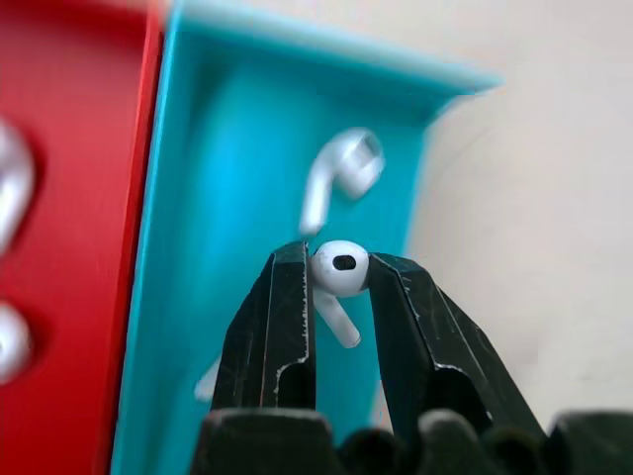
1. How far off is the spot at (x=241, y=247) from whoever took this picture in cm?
11.4 centimetres.
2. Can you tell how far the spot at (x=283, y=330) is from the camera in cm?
6.5 centimetres.
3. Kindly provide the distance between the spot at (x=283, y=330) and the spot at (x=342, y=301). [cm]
5.8 centimetres.
